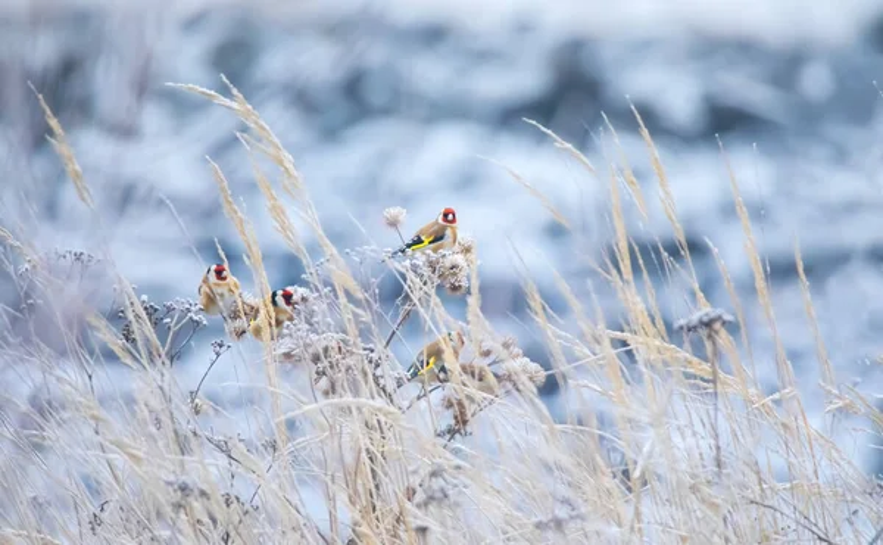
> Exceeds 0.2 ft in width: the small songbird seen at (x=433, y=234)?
No.
